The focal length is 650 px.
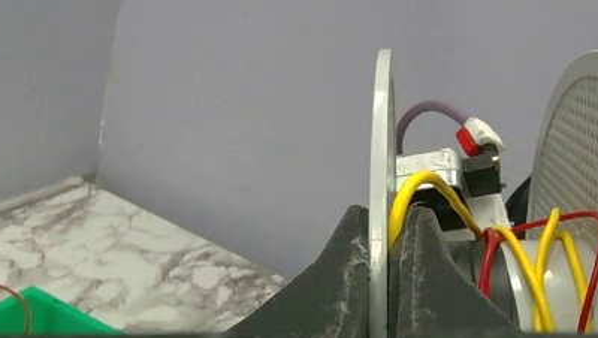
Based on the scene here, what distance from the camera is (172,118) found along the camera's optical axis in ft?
3.31

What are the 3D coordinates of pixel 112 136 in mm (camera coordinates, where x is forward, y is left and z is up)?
(1080, 282, 52)

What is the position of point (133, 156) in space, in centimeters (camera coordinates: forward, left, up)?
(106.9, 24.8, 2.1)

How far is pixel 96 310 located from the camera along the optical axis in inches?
31.48

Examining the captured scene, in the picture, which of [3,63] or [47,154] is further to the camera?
[47,154]

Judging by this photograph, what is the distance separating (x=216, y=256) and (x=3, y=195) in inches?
11.73

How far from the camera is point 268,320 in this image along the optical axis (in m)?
0.09

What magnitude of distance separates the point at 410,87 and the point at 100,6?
0.46 m

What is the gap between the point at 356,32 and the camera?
2.698ft

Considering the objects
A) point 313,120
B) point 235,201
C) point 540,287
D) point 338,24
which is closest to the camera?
point 540,287

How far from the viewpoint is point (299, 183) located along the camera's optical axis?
92.6 cm

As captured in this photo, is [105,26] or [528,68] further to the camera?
[105,26]

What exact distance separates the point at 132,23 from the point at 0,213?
313mm

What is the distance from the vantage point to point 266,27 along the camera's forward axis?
887 millimetres

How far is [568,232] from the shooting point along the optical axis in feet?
0.59

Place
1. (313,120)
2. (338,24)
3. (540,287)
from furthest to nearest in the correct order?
(313,120) → (338,24) → (540,287)

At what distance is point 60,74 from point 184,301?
368 mm

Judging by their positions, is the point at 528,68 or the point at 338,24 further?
the point at 338,24

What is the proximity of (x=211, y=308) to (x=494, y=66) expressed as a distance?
45.6cm

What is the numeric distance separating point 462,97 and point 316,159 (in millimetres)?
229

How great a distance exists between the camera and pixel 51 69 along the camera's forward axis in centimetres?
94.5

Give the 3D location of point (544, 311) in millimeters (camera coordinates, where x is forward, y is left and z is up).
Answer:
(161, -64, -37)

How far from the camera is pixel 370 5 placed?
80.4 centimetres
